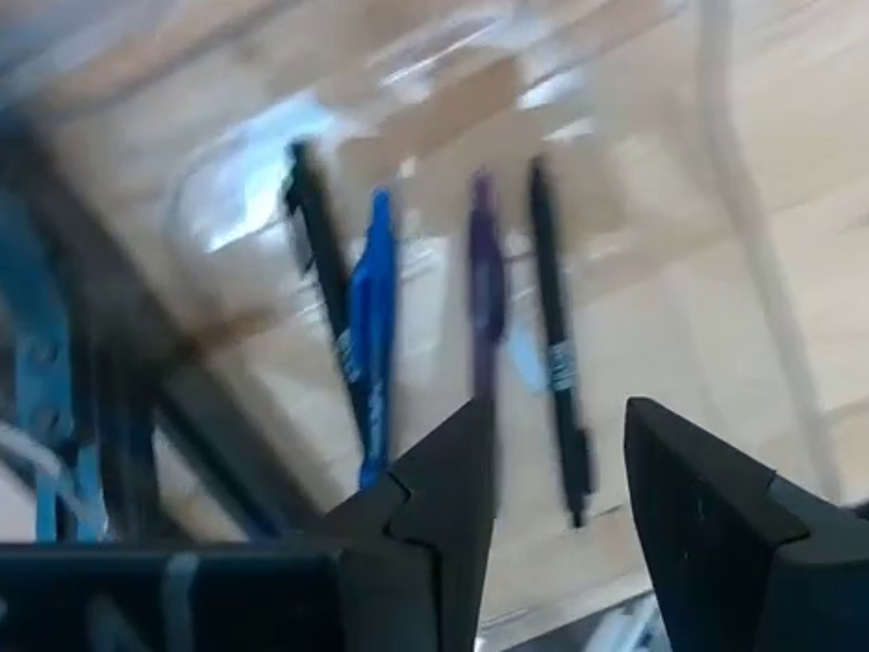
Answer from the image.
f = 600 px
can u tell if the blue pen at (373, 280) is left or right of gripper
left

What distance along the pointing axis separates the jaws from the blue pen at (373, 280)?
around 104 mm

